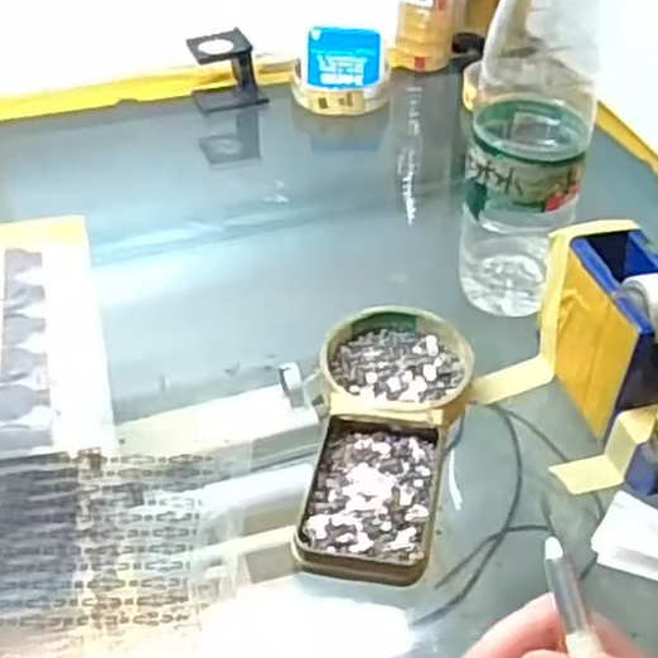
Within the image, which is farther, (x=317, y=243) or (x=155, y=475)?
(x=317, y=243)

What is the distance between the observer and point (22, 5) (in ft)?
2.455

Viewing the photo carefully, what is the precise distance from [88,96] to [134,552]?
1.569ft

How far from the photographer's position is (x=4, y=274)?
552 mm

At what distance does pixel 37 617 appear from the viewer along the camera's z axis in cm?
36.8

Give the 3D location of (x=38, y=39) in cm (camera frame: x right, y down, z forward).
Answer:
(-23.5, -23.5, 75.2)

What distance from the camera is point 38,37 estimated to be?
2.468 feet

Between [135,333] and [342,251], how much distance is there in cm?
23.2

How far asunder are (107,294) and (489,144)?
436 millimetres

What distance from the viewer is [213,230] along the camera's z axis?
0.870 meters

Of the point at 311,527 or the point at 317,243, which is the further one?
the point at 317,243

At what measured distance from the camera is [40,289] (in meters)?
0.543

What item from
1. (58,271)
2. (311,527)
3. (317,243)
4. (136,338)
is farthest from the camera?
(317,243)

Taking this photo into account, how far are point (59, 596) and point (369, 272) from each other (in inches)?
20.77

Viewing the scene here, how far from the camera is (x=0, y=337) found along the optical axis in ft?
1.684

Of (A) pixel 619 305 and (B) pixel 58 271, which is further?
(B) pixel 58 271

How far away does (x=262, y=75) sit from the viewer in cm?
78.8

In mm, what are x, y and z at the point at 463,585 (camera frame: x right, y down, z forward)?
(93, 177, 578)

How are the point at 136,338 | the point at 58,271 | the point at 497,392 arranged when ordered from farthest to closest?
the point at 136,338 > the point at 58,271 > the point at 497,392

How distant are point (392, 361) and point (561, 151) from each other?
0.153 m

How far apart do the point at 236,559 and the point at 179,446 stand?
215 millimetres

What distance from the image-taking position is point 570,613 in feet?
0.678

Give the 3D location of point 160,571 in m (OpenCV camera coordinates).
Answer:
(-0.074, 0.108, 0.383)
